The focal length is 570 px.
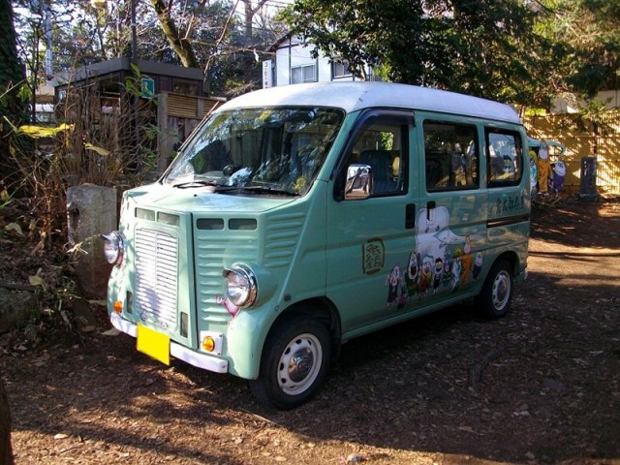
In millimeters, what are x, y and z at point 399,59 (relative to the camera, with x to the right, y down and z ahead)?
(1587, -3062, 10141)

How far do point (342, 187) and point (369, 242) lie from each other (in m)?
0.54

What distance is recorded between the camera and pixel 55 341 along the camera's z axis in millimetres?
4812

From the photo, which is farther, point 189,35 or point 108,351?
point 189,35

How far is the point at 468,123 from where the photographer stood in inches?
212

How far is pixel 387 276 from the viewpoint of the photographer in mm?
4496

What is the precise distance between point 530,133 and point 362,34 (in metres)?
8.95

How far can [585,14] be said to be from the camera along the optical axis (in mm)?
14898

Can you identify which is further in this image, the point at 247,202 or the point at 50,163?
the point at 50,163

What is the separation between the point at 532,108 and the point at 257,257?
42.1ft

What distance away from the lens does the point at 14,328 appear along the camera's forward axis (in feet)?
15.7

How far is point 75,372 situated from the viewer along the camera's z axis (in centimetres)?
439

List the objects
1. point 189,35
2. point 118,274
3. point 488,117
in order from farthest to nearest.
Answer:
point 189,35, point 488,117, point 118,274

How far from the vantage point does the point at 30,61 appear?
709cm

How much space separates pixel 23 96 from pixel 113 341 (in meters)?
3.19

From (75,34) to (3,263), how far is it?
13.7 meters

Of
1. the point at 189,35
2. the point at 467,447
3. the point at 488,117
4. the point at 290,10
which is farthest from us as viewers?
the point at 189,35

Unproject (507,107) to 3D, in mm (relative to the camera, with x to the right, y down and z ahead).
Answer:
(2170, -1381, 6305)

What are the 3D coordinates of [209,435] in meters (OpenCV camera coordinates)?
(-0.63, 1.27, 3.57)

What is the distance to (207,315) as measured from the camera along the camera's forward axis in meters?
3.62

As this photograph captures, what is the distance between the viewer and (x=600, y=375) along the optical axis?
4.66 m

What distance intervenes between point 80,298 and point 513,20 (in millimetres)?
9272
